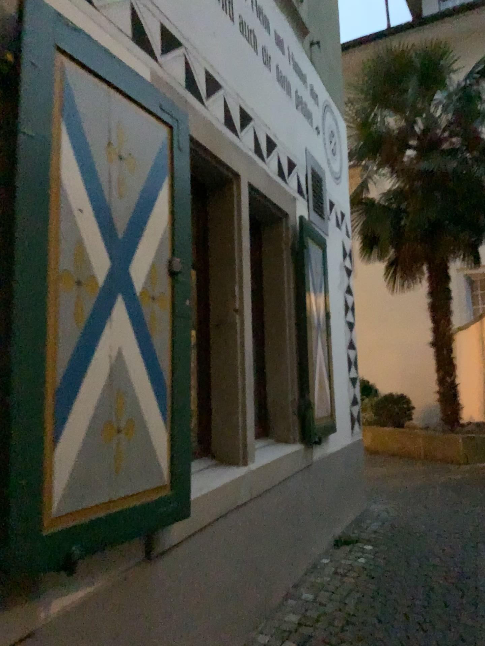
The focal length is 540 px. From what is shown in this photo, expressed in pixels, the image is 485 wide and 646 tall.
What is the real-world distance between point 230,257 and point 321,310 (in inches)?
56.0

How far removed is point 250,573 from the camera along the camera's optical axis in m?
2.67

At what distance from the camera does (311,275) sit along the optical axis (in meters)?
4.02

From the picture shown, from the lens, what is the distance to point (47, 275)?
1425mm

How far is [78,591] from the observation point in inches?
61.6

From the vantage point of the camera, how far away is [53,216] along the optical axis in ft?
4.77

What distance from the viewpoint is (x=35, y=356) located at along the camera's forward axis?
136 cm

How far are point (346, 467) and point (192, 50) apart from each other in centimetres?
344

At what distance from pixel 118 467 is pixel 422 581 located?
2.40 m

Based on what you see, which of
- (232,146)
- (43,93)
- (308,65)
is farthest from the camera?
(308,65)

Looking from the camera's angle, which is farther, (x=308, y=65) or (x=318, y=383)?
(x=308, y=65)

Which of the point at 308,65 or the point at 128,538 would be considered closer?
the point at 128,538

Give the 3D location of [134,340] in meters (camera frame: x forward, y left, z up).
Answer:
(1.74, 0.35, -0.06)

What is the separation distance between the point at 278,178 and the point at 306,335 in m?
1.10

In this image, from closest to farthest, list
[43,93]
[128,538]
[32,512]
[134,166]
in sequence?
[32,512]
[43,93]
[128,538]
[134,166]

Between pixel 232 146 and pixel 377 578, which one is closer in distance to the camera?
pixel 232 146

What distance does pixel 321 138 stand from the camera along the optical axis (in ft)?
15.3

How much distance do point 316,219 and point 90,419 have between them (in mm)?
3146

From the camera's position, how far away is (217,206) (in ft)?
9.54

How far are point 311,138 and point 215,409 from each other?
2544 millimetres

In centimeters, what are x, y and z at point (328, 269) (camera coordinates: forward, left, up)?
(439, -70, 43)

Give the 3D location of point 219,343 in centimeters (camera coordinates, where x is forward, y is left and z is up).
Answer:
(285, 12, -11)

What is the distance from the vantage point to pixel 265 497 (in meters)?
2.90
